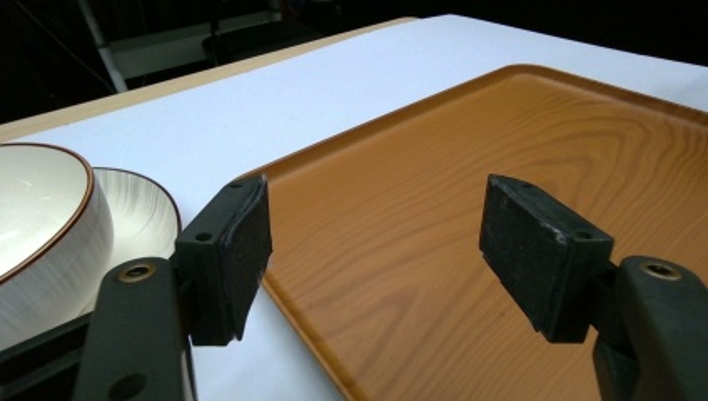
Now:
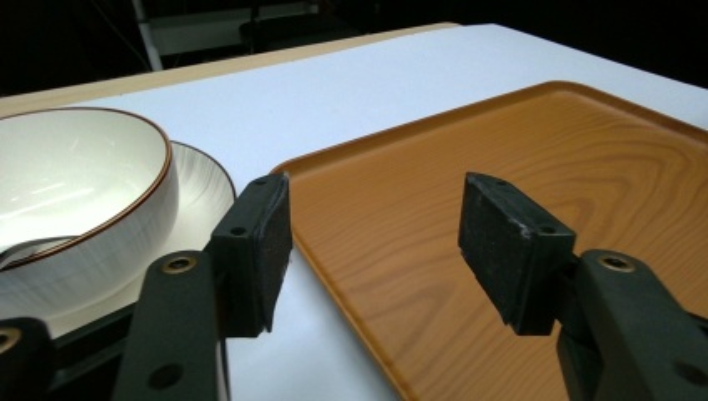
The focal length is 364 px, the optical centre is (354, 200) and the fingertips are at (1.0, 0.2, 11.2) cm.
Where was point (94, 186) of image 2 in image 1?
[20, 227]
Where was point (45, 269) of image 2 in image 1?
out of view
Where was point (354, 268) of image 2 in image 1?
[313, 282]
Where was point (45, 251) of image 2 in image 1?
out of view
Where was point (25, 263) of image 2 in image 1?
out of view
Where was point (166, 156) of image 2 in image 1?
[87, 181]
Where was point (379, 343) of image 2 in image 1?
[340, 361]
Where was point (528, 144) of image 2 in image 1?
[490, 131]
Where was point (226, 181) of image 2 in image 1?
[170, 206]
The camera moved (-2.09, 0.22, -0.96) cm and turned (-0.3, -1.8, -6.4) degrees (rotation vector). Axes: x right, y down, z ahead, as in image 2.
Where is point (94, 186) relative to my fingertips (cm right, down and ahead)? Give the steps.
In image 1: (20, 227)
Lens distortion: small
Corrected for the turn = (20, 227) rotated by (0.3, 1.8, 6.4) degrees = (40, 189)
Shift in x = 40 − 94 = -54 px
Pixels from centre = 40 − 354 = -314 px
Depth = (focal length × move right − pixels from centre × move ahead) / shift = (364 × (-2.09) − (-314) × (-0.96)) / (-54) = (-760.76 − 301.44) / (-54) = -1062.2 / (-54) = 19.7 cm
Right of the camera ≈ -14.3 cm
Down from the camera ≈ -0.8 cm
Offset = (right, down, depth) − fingertips = (-14.3, -0.8, 19.7) − (1.0, 0.2, 11.2) = (-15.3, -1.0, 8.5) cm
Is that point where the fingertips would close? no
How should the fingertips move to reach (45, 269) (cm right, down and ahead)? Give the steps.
In image 1: out of view, so can't triangulate
Depth ≈ 12.5 cm
Right of the camera = (x − centre x) × depth / focal length = (45 − 354) × 12.5 / 364 = -10.6 cm
Down from the camera = (y − centre y) × depth / focal length = (269 − 200) × 12.5 / 364 = 2.4 cm
Offset = (right, down, depth) − fingertips = (-10.6, 2.4, 12.5) − (1.0, 0.2, 11.2) = (-11.6, 2.2, 1.3) cm
Is that point where the fingertips would close? no
